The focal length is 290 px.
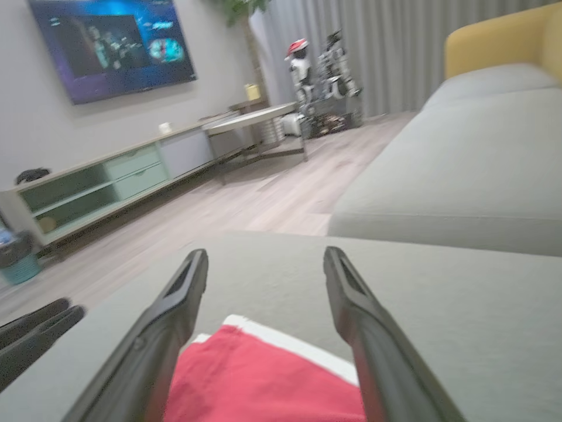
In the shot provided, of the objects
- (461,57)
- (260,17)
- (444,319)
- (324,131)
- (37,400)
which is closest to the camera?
(444,319)

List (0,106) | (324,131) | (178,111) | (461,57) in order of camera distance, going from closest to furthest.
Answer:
(0,106)
(461,57)
(178,111)
(324,131)

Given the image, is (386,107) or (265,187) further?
(386,107)

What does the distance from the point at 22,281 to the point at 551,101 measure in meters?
2.673

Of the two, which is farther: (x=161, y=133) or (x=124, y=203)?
(x=161, y=133)

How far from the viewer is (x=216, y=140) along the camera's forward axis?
2736mm

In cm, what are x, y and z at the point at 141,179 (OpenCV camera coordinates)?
(-109.0, -25.0, 220.2)

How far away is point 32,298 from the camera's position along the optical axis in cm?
136.9

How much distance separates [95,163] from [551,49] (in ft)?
9.567

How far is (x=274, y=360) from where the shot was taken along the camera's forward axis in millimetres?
203

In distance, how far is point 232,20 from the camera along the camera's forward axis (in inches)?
129.11

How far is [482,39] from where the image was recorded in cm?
224.9

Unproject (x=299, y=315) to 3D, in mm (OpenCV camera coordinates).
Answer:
(20, 113, 305)

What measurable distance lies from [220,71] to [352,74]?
1570mm

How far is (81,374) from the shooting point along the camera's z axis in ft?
0.987

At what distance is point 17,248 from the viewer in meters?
1.611

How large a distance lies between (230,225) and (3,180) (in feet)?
5.207

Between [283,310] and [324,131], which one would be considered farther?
[324,131]

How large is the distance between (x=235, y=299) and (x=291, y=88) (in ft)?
13.315

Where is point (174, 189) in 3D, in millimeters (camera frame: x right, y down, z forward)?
(-1038, -213, 2759)

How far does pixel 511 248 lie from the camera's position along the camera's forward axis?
463mm

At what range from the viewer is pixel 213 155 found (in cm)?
266.6

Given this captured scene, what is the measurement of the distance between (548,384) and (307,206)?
140.8 centimetres
